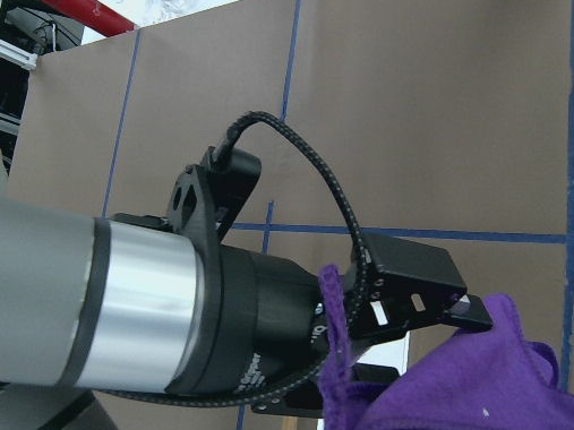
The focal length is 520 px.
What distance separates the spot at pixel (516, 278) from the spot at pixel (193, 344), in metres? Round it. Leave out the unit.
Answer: 0.45
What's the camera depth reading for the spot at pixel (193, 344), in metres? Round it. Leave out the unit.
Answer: 0.23
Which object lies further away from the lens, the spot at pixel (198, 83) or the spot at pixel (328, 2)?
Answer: spot at pixel (198, 83)
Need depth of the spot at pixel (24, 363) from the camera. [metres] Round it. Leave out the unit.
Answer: 0.21
